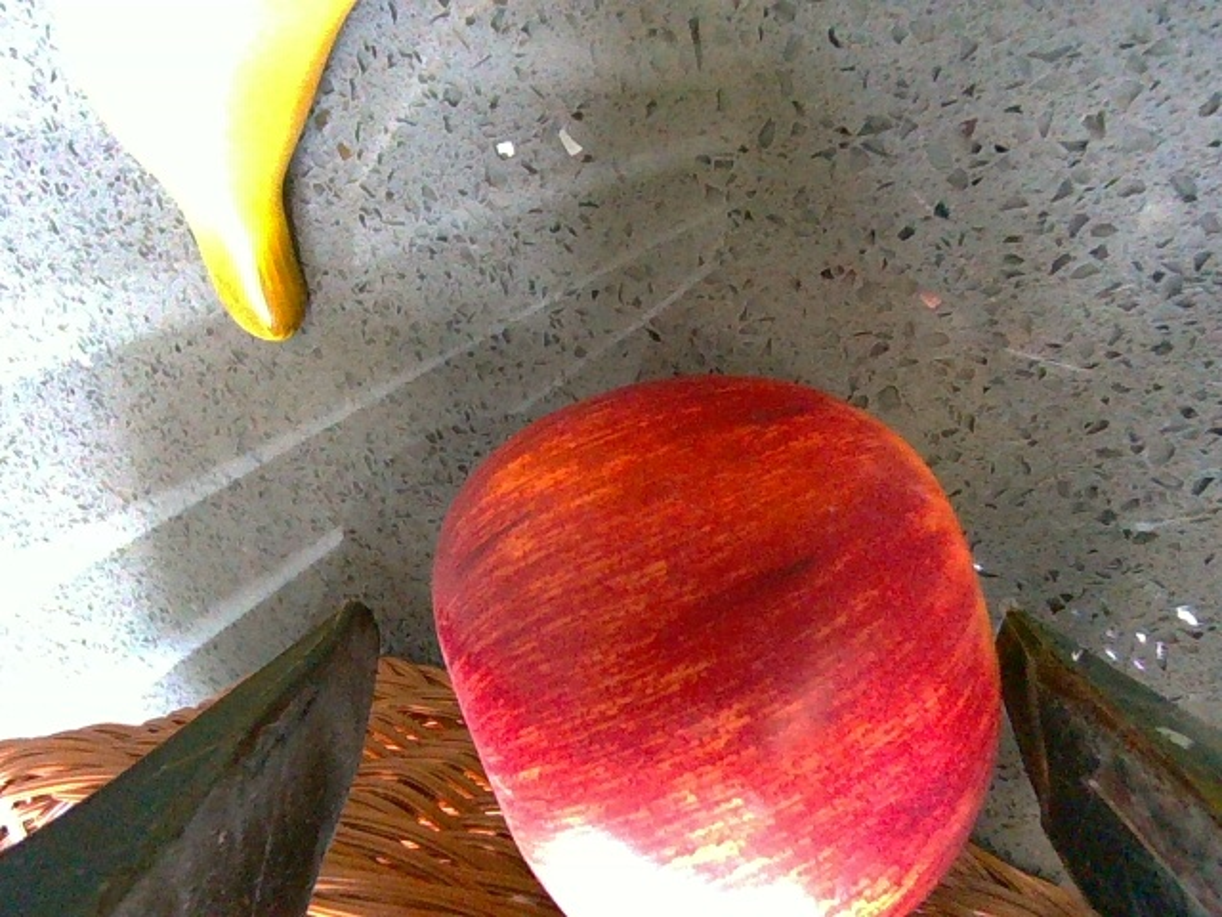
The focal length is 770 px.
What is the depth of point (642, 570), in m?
0.077
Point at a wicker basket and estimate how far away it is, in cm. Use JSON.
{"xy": [422, 845], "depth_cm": 11.8}
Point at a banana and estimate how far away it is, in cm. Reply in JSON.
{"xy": [201, 85], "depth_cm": 11.6}
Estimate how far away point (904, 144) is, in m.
0.103
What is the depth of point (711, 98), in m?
0.110
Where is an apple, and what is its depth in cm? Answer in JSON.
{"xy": [715, 631], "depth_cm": 7.3}
